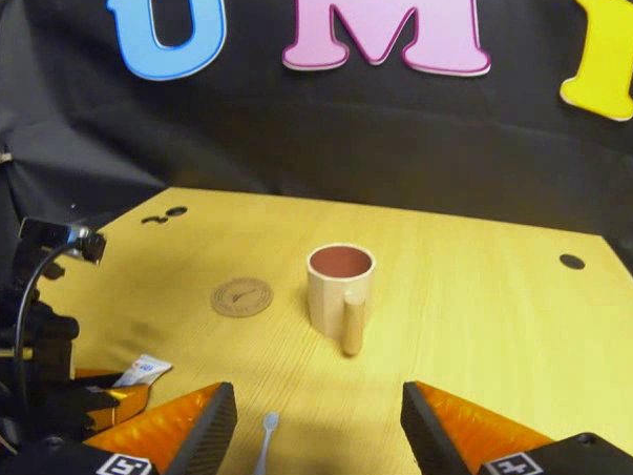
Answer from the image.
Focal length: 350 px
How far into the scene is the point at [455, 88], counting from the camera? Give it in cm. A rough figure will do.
49
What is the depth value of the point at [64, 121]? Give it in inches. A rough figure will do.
27
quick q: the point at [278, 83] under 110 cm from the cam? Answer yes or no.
yes
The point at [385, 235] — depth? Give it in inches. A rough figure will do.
24
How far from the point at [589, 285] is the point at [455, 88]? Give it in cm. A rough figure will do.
45
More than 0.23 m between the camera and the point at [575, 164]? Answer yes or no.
yes
